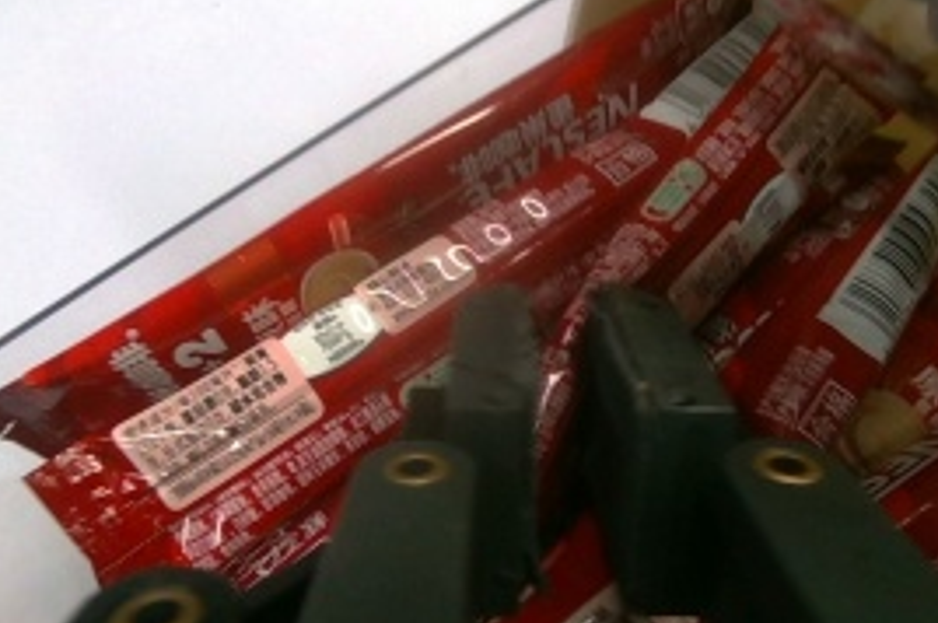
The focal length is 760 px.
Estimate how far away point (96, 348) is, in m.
0.104
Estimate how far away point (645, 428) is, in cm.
7.3
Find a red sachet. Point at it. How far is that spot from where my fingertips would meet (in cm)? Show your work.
Where the fingertips would meet: pixel (545, 338), depth ≈ 11.2 cm
Red sachet: pixel (299, 267), depth ≈ 11.3 cm
Forward = object depth - fingertip depth = 11.3 - 11.2 = 0.1 cm
Right of the fingertips ≈ -3.6 cm
Down from the fingertips ≈ -1.0 cm
Total distance = √(forward² + right² + down²) = √(0.1² + (-3.6)² + (-1.0)²) = 3.7 cm
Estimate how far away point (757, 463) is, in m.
0.069
